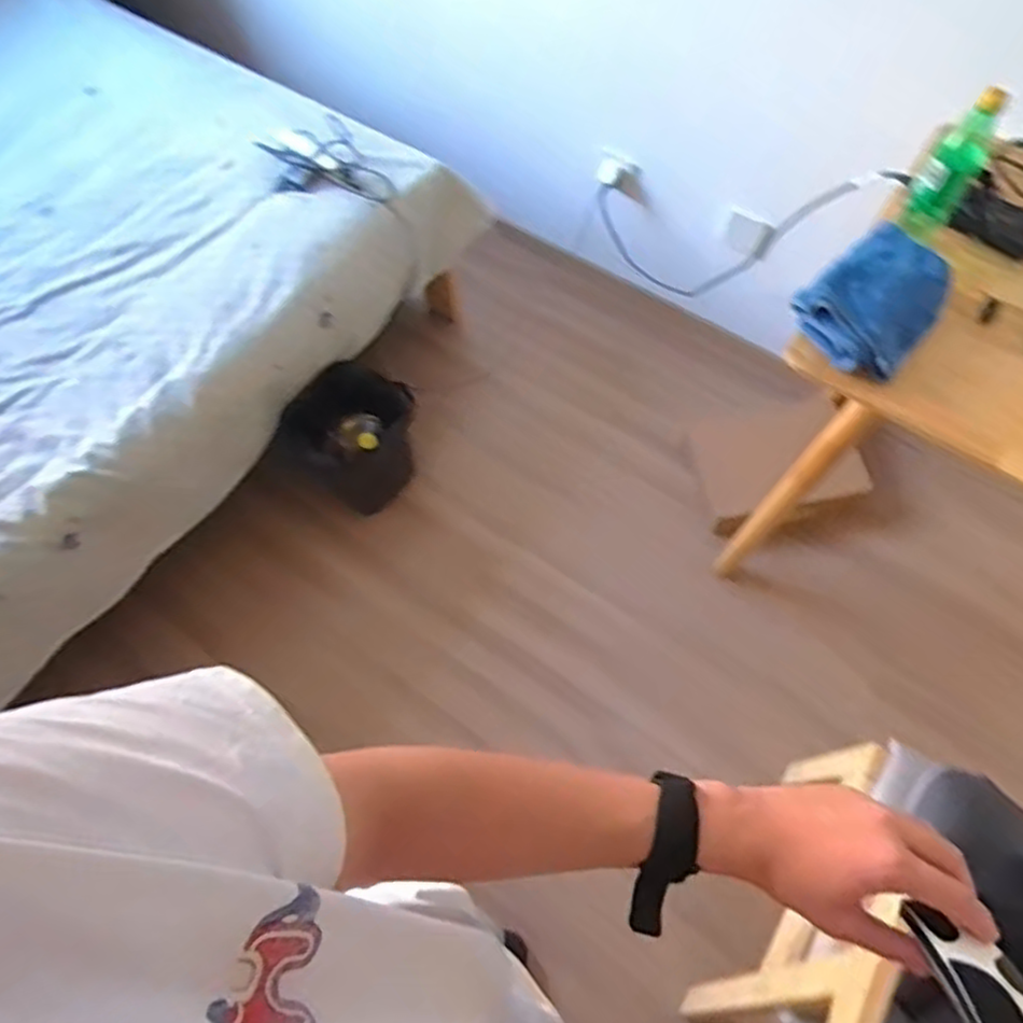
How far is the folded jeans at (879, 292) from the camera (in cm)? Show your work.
Endpoints: (931, 248), (824, 356)
Actual size ≈ 21.4 cm
Size in pixels = √((931 - 824)² + (356 - 248)²) = 152 px
Focal length ≈ 720 px
Distance = focal length × actual size / size in pixels = 720 × 21.4 / 152 = 101.4 cm
